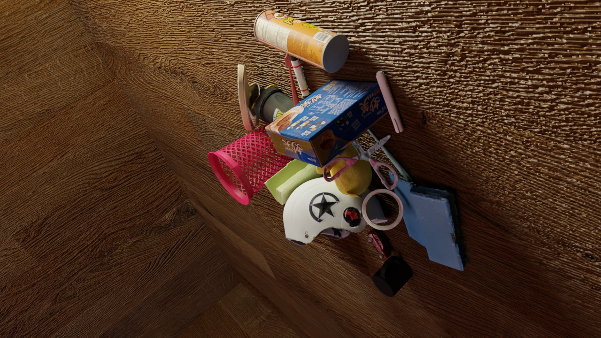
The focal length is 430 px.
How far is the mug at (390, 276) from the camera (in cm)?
122.0
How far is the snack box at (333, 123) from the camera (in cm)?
87.7
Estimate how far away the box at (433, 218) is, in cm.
97.7
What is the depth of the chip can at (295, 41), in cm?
89.8
